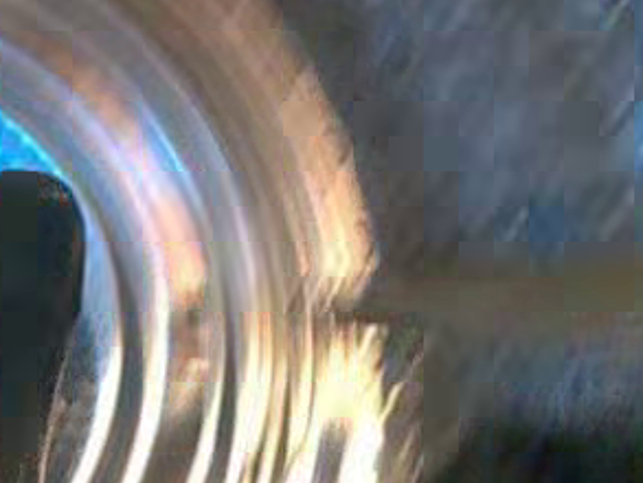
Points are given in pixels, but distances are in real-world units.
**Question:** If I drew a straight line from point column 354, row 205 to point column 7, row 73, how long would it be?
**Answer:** Roughly 22 centimetres.

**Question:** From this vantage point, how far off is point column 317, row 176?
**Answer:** Roughly 54 centimetres.

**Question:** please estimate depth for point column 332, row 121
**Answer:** Roughly 53 centimetres.

